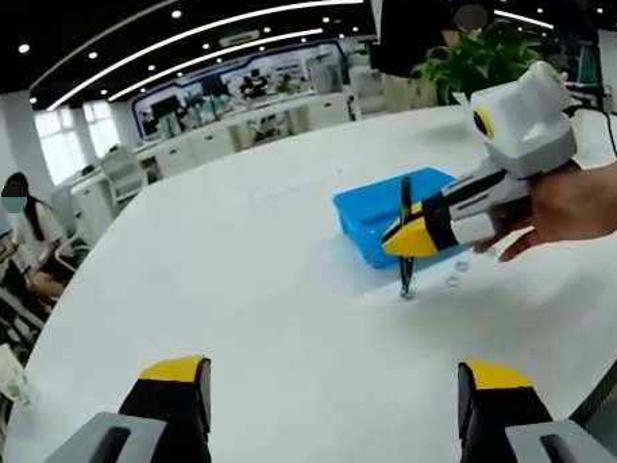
What's the depth to the tweezers at (407, 273)?
A. 11.9 cm
B. 25.9 cm
=> B
Please report the distance between the lens and the table at (281, 278).
A. 16.3 cm
B. 7.6 cm
C. 34.8 cm
=> C
I'm trying to tell which is farther from the camera, the surface at (498, 200) or the container at (374, 218).
A. the surface at (498, 200)
B. the container at (374, 218)
=> B
How far off is the surface at (197, 56) from whoever took this picture?
A. 462.2 cm
B. 1903.3 cm
C. 937.9 cm
D. 227.8 cm
=> A
